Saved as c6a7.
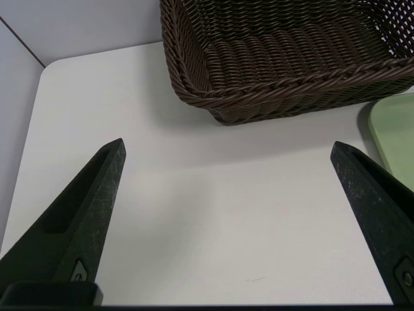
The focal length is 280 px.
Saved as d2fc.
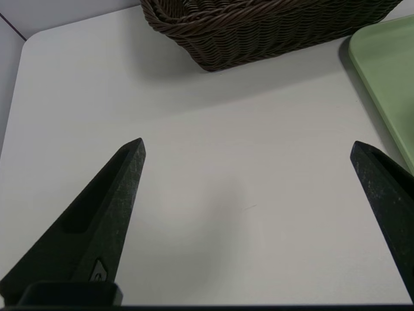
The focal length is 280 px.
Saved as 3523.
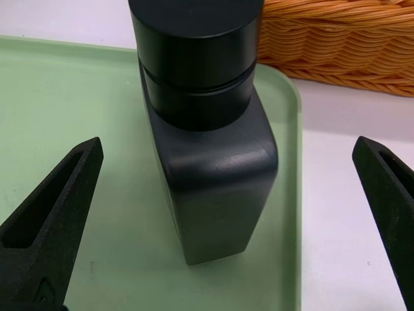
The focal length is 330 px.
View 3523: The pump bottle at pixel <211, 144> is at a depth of 9.8 cm.
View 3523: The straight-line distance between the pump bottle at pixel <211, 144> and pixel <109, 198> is 12.0 cm.
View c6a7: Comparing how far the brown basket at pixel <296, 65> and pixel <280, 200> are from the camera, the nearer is pixel <280, 200>.
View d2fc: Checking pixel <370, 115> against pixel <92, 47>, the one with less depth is pixel <370, 115>.
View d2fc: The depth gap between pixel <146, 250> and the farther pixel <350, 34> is 6.2 cm.
